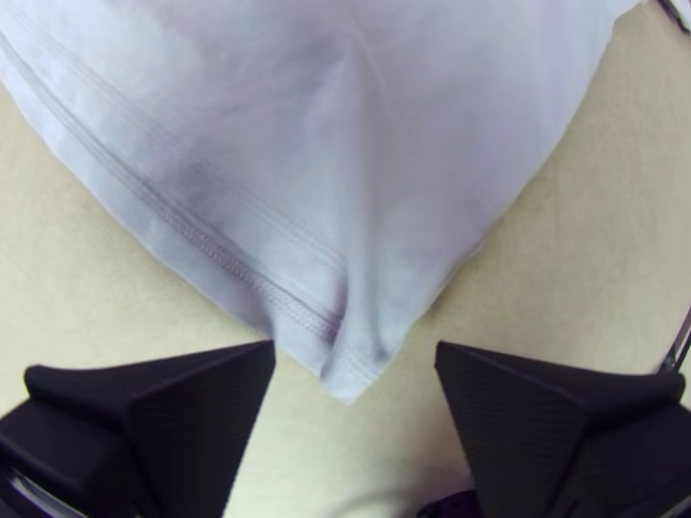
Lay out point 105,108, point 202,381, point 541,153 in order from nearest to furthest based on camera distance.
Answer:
point 202,381
point 105,108
point 541,153

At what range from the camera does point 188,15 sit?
0.333ft

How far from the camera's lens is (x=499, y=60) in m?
0.118

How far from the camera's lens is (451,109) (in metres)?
0.119

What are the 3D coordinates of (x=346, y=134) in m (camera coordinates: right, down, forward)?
(0.000, -0.046, 0.116)

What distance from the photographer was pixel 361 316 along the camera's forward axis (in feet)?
0.402

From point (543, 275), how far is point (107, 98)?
0.210 meters

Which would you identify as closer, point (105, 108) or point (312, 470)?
point (105, 108)

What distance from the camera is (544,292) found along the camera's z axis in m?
0.134

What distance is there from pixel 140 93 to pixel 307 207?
0.287ft

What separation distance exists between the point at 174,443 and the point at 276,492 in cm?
11.3

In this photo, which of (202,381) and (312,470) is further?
(312,470)

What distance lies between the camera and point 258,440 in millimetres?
128

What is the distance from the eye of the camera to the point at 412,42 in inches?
4.48

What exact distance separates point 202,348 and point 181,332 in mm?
11

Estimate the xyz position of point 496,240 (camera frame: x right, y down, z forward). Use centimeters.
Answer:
(6.3, -0.8, 12.8)

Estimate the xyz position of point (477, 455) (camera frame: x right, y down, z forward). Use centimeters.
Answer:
(3.7, 5.6, 7.8)

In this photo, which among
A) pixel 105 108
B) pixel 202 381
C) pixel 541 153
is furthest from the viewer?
pixel 541 153

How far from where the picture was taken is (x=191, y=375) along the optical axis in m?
0.061

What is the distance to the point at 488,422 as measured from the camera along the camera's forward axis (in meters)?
0.073

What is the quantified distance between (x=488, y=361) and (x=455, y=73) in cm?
11.2

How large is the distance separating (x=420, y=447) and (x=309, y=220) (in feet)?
0.381

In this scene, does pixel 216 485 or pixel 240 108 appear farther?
pixel 240 108
